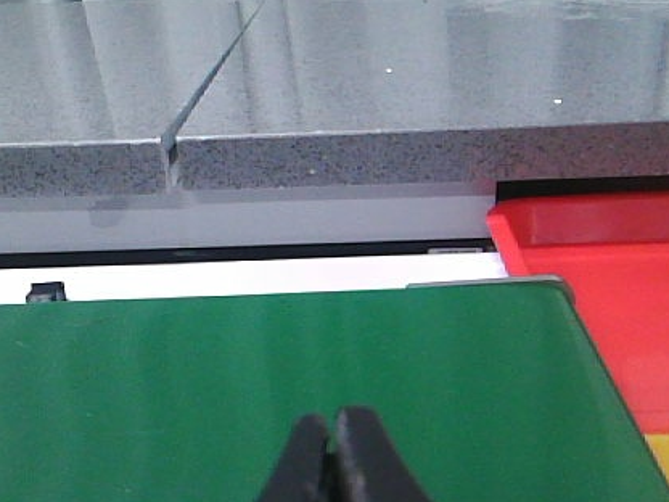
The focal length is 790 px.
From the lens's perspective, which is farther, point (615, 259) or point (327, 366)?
point (615, 259)

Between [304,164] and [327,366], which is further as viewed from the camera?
[304,164]

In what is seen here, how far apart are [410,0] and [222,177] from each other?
52.5cm

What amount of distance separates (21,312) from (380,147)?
0.819ft

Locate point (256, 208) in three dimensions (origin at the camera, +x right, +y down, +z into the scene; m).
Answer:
(-0.055, -0.030, 0.553)

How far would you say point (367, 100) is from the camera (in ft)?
1.91

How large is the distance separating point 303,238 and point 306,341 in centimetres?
23.3

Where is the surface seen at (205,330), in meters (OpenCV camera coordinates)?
(-0.058, 0.036, 0.355)

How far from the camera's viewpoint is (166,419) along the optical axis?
30.1 centimetres

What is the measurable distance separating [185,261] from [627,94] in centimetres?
33.8

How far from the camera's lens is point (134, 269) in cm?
56.6

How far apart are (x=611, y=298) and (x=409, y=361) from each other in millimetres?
224

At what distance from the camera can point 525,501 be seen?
256 mm

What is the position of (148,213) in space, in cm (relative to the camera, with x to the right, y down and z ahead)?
(-13.1, -2.7, 55.6)

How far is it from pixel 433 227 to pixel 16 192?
0.944 ft

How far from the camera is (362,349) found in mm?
336

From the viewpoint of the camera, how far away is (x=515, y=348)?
33.3cm

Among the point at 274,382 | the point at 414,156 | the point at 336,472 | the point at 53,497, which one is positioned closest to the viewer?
the point at 336,472

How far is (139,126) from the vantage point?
54.8 centimetres

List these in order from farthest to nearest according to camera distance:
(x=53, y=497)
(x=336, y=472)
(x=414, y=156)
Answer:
1. (x=414, y=156)
2. (x=53, y=497)
3. (x=336, y=472)

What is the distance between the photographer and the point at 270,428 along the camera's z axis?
11.57 inches

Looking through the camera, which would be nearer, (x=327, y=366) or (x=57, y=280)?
(x=327, y=366)

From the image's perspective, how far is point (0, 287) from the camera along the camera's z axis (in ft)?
1.82
